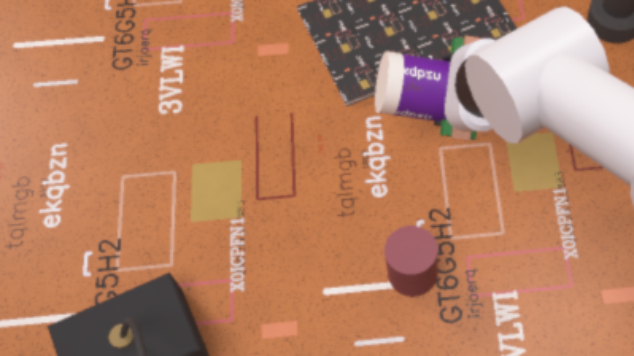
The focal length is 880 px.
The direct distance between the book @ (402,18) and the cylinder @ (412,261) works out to three hundred sixty-five millimetres.
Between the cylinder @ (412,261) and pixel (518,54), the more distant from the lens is the cylinder @ (412,261).
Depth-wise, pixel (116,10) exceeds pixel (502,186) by one hundred ninety-two millimetres.
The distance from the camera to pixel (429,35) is one thousand one hundred twelve millimetres.
